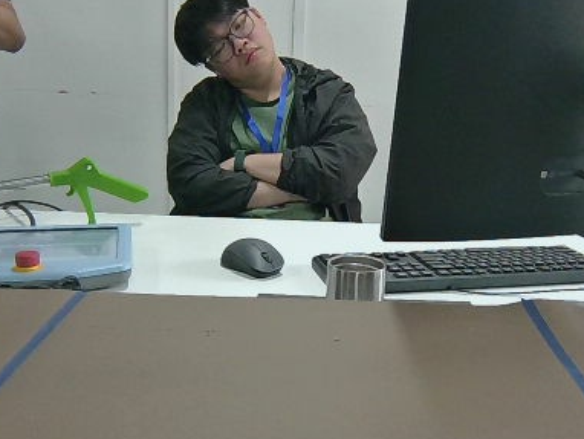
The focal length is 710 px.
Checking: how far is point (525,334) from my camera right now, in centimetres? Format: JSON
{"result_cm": 57.2}
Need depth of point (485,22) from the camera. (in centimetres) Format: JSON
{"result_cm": 66.3}
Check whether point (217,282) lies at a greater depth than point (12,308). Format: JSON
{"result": true}
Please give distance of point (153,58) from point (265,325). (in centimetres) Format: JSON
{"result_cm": 206.8}
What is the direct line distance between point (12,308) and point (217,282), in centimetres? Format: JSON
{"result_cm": 40.7}
